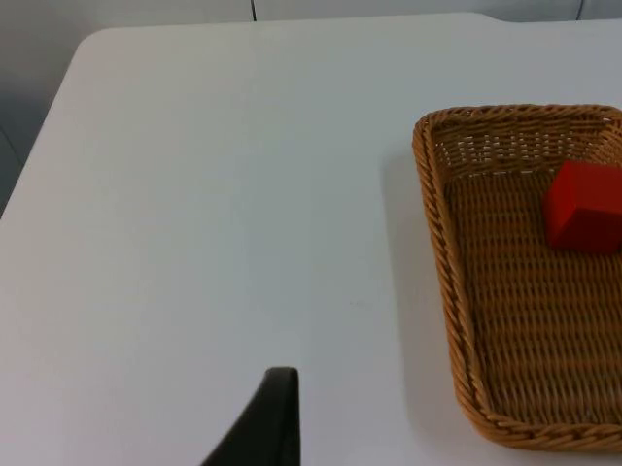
Which is further into the scene, the red cube near (583, 207) or point (489, 216)? -> point (489, 216)
If I drew a straight line from point (116, 171) to the red cube near (583, 207), how long would it be (centimetres)? -> 42.2cm
From the camera's point of view, is point (461, 44) more than 40cm away? (yes/no) -> yes
Compute the depth of point (218, 118) in camera coordinates. (Unit: centimetres) -> 63.5cm
Estimate the camera's range to point (203, 177). (Unit: centimetres) -> 57.7cm
Pick the nearer of point (230, 301) and point (116, 171). -> point (230, 301)
